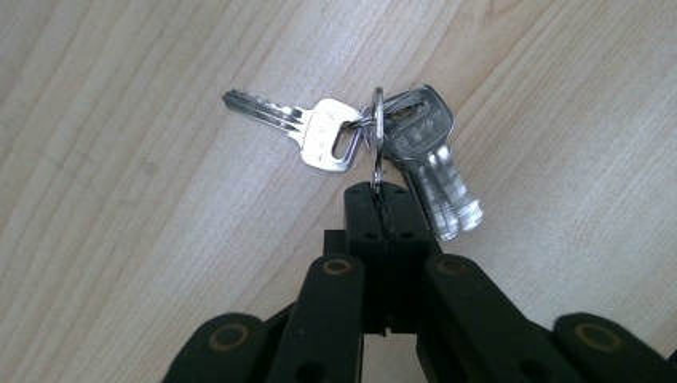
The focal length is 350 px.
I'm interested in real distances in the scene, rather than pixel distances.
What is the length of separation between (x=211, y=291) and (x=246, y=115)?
0.07m

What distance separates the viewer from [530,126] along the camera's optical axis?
121mm

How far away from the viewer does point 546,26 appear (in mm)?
118

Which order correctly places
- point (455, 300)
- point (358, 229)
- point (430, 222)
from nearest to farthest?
point (455, 300) < point (358, 229) < point (430, 222)

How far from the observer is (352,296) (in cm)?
6.5

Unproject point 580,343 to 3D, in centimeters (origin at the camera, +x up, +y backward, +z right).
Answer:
(-2.4, -5.5, 3.8)

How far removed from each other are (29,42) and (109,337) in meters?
0.12

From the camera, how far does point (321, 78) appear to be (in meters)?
0.12

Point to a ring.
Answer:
(377, 120)

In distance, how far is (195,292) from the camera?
133mm

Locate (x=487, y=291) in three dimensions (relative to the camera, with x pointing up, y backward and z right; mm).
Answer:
(-19, -66, 28)

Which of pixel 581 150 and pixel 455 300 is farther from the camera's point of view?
pixel 581 150

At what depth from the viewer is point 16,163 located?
0.13 metres

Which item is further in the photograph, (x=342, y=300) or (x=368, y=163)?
(x=368, y=163)

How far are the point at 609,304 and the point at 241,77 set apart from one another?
0.516ft

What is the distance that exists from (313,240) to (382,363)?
54 mm

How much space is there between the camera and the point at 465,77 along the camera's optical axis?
0.395 ft

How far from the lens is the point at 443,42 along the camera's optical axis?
0.392 ft
